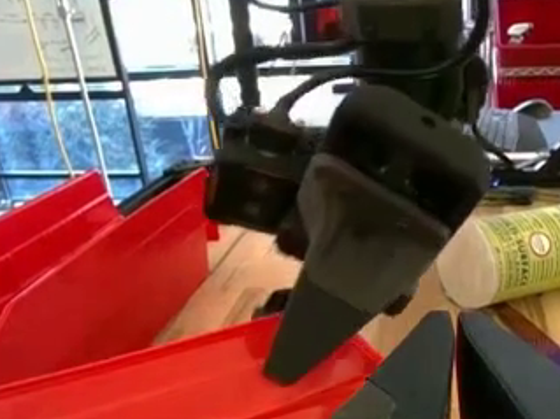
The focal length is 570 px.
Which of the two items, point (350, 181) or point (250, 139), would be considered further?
point (250, 139)

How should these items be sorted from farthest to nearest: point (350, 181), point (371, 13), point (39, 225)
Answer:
point (39, 225) > point (371, 13) > point (350, 181)

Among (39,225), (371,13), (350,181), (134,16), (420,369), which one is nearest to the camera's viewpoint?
(420,369)

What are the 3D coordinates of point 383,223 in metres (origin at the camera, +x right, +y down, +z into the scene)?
(0.041, 0.005, 0.221)

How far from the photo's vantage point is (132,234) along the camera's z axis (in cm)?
41.7

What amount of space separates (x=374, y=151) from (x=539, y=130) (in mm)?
1261

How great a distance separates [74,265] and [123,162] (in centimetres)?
355.9

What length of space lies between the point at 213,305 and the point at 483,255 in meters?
0.235

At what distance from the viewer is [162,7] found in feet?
11.501

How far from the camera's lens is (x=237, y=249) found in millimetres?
622

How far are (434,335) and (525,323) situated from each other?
1.215ft

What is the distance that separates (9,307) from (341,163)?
0.621 ft

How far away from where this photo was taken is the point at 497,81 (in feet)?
8.180

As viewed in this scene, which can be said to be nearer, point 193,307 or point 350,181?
point 350,181

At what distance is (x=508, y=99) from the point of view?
2501mm

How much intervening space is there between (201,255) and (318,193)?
0.334 meters

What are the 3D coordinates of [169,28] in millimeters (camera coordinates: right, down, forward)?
(-608, -1037, 3532)

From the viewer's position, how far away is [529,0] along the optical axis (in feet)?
7.761

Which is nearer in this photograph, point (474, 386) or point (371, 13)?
point (474, 386)

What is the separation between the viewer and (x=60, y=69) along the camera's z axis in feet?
12.050

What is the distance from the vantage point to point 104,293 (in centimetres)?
39.1

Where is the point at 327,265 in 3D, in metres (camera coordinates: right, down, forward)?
(0.019, 0.021, 0.217)

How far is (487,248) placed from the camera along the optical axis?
0.409m
